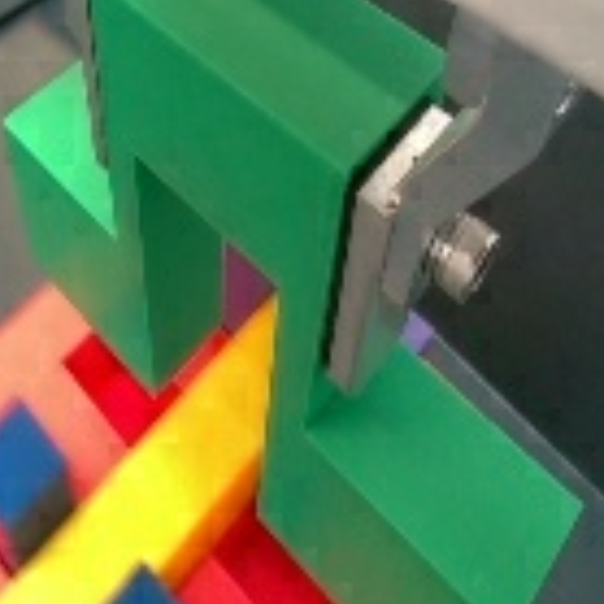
1. How far apart, point to point, are the surface at [384, 223] and the surface at [406, 232]? Measure in mm. Roughly is fine.
4mm.
2. Where along the depth axis is the surface at [571, 458], counting from the camera? Measure in mm. Roughly is fine.
399mm.
3. Can you tell how far the surface at [406, 232] is from the camera? Measure in mm. Roughly is fine.
108mm.
4. Estimate the distance that separates the surface at [2, 562] and the surface at [345, 6]. Measure in mm. Roughly is fine.
230mm.
5. Is the surface at [2, 562] less than 500mm away from where the picture was taken? True or false?
True.
6. How far back from the lens is the surface at [345, 6]? Measure in mm. Roughly is fine.
124mm.
7. Give me the range from the camera to the surface at [375, 593]. Measure in mm. Roughly is fine.
153mm.
